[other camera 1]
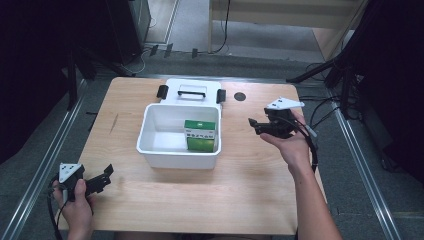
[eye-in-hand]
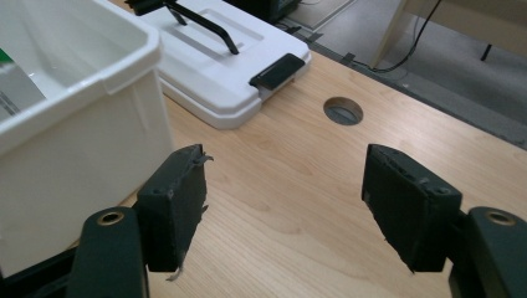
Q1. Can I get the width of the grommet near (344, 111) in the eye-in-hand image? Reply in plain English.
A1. Somewhere near 47 mm.

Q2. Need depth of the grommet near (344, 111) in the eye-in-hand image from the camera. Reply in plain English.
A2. Roughly 329 mm from the viewpoint.

